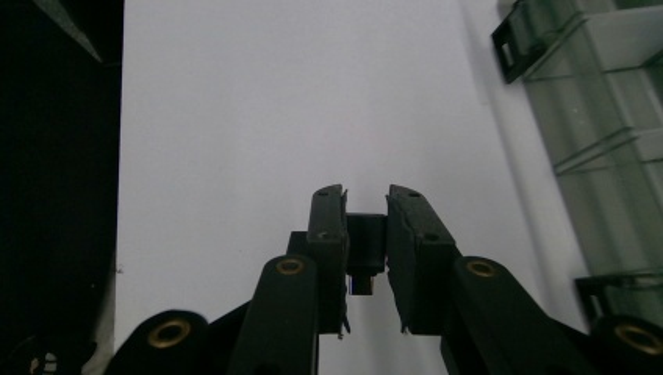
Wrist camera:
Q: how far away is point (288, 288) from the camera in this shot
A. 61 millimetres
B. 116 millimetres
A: A
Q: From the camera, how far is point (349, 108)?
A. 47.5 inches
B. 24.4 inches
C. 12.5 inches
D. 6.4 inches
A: D
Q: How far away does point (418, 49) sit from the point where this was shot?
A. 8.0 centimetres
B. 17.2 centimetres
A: B
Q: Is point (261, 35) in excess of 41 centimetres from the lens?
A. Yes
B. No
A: B
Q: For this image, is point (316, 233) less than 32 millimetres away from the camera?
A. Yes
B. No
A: B
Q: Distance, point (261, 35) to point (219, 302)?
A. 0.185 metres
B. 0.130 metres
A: B
